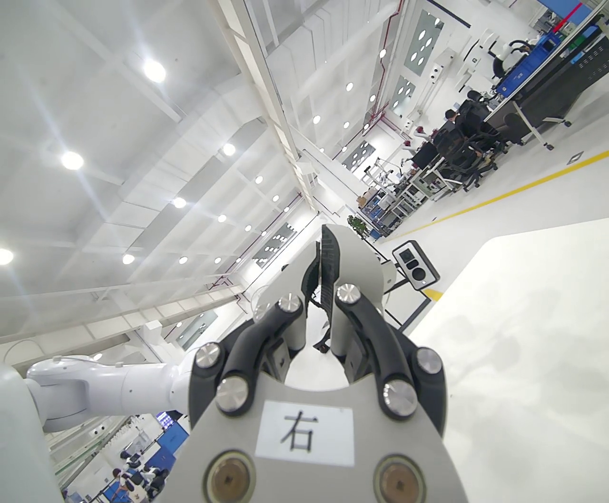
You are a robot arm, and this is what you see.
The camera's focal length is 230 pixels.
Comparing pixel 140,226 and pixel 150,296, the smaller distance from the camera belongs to pixel 140,226.
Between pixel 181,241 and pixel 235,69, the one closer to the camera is pixel 235,69.
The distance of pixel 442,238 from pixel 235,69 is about 3.90 metres.
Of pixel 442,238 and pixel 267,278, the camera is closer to pixel 442,238.
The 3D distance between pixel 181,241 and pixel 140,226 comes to 1.13 metres.
